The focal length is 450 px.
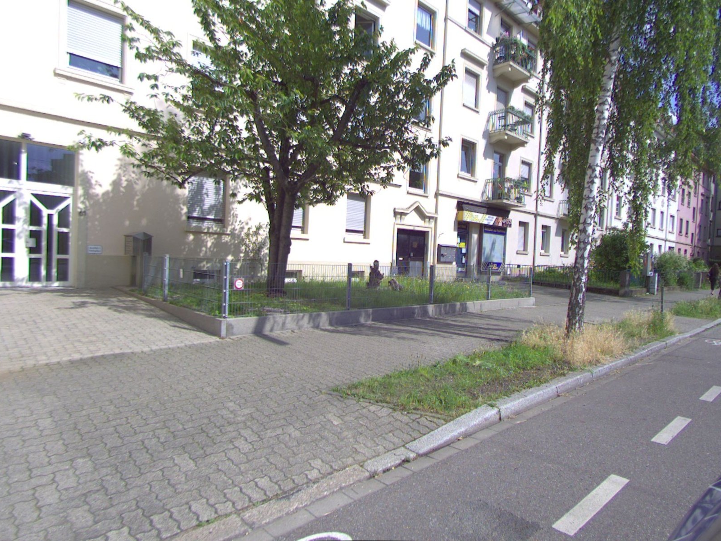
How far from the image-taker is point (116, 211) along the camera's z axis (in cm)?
1110

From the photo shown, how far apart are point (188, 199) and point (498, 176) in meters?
14.8

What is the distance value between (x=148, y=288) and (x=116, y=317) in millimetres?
2203

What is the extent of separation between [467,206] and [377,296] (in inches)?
485

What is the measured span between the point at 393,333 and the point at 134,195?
7.83m

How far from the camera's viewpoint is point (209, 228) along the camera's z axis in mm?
12669

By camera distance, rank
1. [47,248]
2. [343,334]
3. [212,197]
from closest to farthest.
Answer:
1. [343,334]
2. [47,248]
3. [212,197]

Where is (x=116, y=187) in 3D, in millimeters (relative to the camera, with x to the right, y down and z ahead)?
(-6003, -1975, 11065)

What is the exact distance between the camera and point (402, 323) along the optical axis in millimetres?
8734

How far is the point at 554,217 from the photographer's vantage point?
2714cm

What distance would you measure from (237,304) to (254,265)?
6.01 metres

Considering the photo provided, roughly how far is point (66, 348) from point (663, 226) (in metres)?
50.2

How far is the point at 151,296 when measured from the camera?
9.05 meters

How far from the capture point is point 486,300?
38.2ft

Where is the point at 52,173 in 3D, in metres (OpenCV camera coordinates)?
(-7.01, -2.12, 10.23)

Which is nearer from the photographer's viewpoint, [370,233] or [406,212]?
[370,233]

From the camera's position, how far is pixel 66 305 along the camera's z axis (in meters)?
8.03

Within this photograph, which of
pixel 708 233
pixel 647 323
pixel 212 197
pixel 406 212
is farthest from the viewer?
pixel 708 233

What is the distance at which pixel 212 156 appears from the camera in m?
8.44

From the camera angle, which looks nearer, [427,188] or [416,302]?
[416,302]

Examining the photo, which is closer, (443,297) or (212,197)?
(443,297)

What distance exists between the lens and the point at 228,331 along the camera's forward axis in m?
6.78

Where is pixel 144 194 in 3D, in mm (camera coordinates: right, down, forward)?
(-5518, -1863, 11481)
